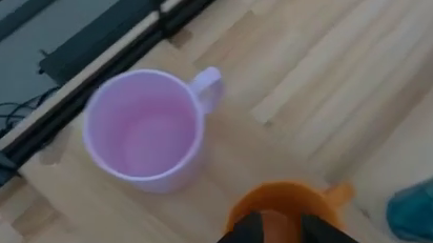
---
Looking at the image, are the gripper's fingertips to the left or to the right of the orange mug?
Left
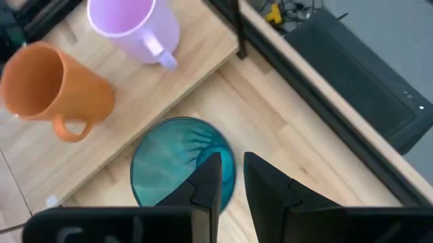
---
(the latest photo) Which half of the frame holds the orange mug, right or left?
Left
